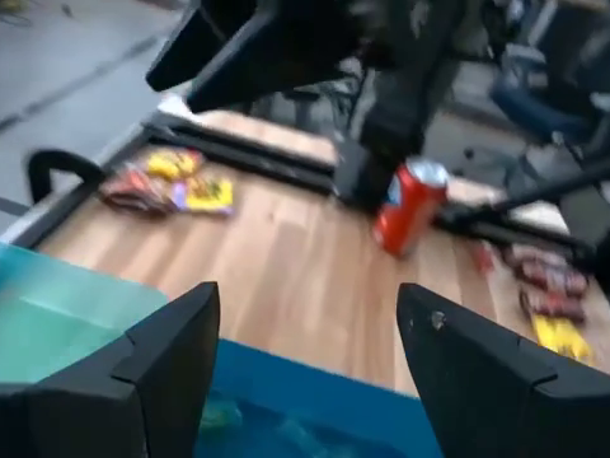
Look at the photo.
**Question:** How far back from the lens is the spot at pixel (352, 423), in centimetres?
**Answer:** About 35.9 cm

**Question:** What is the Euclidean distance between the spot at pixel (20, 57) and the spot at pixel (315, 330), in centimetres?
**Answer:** About 319.2 cm

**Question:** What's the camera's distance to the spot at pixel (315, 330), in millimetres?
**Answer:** About 451 mm

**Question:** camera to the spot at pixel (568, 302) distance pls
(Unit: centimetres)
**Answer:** About 56.5 cm

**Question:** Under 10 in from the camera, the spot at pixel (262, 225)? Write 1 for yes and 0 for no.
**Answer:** 0

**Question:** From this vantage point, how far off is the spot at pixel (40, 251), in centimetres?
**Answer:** About 43.4 cm

